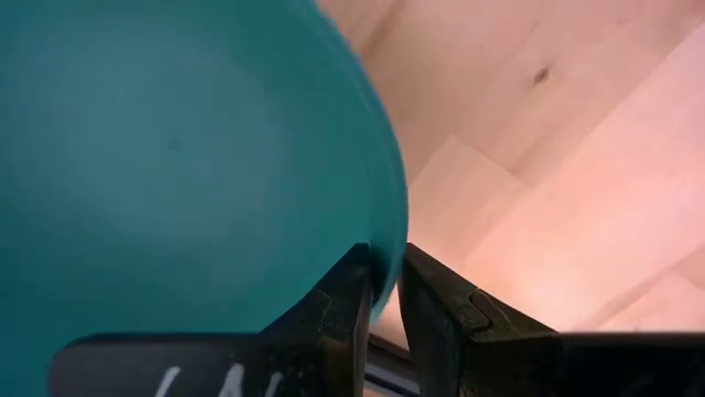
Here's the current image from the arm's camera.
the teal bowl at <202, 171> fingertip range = 8.5 cm.
